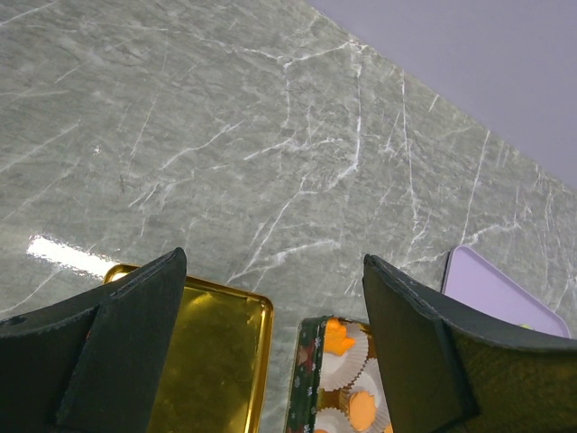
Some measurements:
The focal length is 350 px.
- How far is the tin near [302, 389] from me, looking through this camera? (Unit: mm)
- About 363 millimetres
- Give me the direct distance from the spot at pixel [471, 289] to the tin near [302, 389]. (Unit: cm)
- About 35.4 centimetres
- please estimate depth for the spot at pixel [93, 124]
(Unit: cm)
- About 37.4 centimetres
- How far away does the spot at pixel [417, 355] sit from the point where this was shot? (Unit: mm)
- About 88 millimetres
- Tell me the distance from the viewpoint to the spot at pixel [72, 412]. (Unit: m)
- About 0.075 metres
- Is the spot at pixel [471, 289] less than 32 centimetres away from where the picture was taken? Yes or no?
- No
